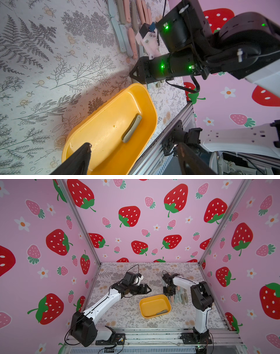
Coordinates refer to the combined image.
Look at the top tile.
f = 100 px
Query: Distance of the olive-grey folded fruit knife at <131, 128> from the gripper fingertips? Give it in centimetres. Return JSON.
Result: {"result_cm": 23.7}
